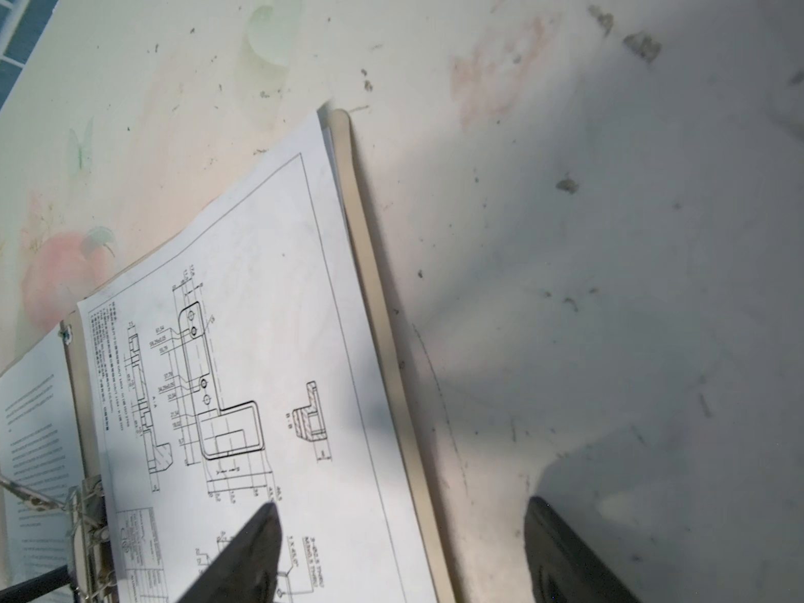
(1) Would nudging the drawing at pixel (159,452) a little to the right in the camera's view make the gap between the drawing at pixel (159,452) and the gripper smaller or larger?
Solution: smaller
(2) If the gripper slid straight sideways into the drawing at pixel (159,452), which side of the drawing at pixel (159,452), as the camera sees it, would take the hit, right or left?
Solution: right
